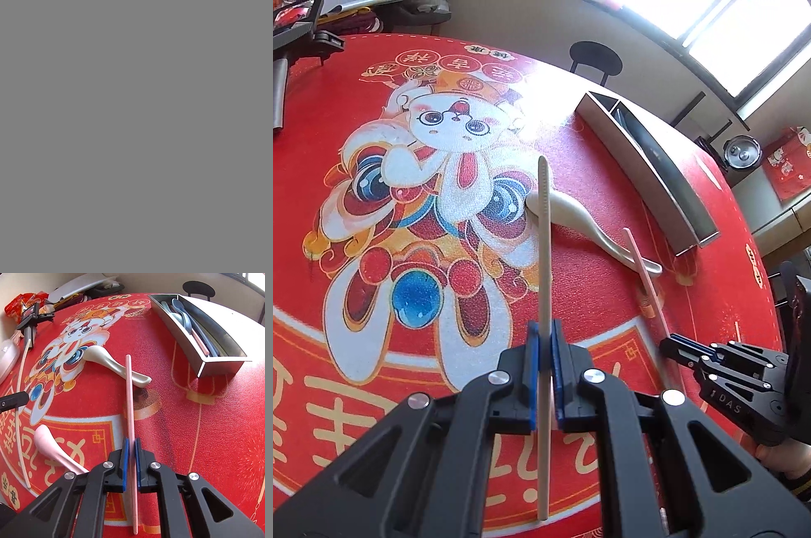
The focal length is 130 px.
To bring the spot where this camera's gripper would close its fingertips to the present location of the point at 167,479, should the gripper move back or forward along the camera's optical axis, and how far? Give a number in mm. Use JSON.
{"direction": "back", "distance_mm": 64}

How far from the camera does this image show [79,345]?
0.768ft

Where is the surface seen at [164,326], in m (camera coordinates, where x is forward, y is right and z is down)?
(0.220, 0.068, -0.167)

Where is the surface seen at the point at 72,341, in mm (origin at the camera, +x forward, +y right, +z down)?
(250, -144, -155)

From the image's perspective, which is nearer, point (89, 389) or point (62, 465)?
point (62, 465)

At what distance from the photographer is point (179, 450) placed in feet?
0.398

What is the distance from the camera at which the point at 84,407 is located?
163 millimetres

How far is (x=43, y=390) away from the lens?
0.197m

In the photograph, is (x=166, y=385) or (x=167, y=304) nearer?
(x=166, y=385)

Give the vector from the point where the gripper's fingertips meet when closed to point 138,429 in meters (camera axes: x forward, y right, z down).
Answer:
(0.011, 0.008, -0.013)

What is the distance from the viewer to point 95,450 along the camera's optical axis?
13.6cm

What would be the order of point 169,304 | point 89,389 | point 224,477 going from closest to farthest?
point 224,477
point 89,389
point 169,304

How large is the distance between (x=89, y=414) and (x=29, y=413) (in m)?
0.145

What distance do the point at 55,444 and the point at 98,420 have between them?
0.218 feet

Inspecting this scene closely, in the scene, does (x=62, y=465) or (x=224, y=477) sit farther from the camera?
(x=62, y=465)

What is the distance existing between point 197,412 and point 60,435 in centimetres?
18.2

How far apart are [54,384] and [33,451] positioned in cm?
12.5

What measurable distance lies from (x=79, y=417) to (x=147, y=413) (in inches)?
3.53

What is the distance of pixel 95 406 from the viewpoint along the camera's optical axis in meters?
0.161

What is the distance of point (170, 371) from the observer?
0.546ft

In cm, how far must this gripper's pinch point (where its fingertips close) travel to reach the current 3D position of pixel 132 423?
2.1

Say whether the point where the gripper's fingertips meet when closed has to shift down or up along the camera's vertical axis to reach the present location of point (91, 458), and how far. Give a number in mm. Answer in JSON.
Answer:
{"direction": "down", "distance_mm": 22}

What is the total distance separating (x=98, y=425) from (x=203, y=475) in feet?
0.451

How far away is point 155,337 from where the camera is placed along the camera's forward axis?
0.204 meters

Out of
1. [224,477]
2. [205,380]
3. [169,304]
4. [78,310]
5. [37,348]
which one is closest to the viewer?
[224,477]

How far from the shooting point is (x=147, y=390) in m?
0.158

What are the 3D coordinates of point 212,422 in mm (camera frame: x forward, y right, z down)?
(127, 95, 19)
